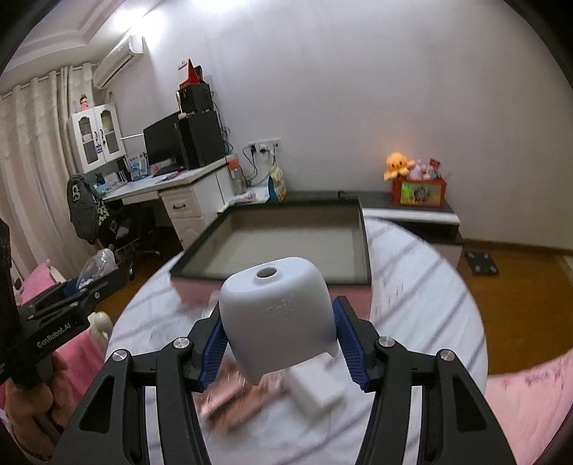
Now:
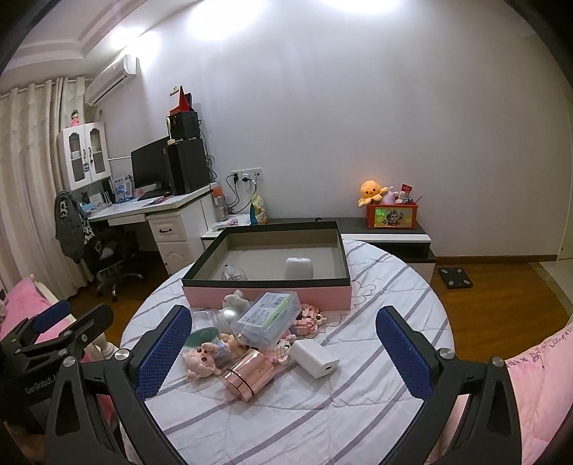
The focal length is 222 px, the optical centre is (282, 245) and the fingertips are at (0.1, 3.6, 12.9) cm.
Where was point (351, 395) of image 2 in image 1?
[354, 437]
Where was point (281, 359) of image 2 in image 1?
[271, 387]
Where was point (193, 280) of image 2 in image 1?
[182, 272]
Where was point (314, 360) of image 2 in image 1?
[312, 396]
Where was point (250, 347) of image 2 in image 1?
[235, 367]
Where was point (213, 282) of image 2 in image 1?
[208, 273]
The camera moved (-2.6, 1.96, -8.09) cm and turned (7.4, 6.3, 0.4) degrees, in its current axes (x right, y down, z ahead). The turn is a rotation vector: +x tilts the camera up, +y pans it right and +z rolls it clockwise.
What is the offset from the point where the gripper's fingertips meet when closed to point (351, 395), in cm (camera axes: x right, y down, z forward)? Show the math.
Same point in image 1: (354, 437)
Lens distortion: too large to triangulate
Depth ≈ 19.7 cm
Right of the camera ≈ 7.8 cm
Down from the camera ≈ 16.8 cm
From the fingertips = (right, down, depth) - fingertips = (7.8, 16.8, 19.7) - (0.1, 3.6, 12.9) = (7.7, 13.2, 6.8) cm
Would closing now pinch that exact spot? no
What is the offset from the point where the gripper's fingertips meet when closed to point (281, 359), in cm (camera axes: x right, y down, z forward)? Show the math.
Same point in image 1: (271, 387)
Lens distortion: too large to triangulate
Depth ≈ 24.5 cm
Right of the camera ≈ -0.1 cm
Down from the camera ≈ 14.0 cm
From the fingertips = (right, down, depth) - fingertips = (-0.1, 14.0, 24.5) - (0.1, 3.6, 12.9) = (-0.2, 10.4, 11.6) cm
Would closing now pinch that exact spot? no
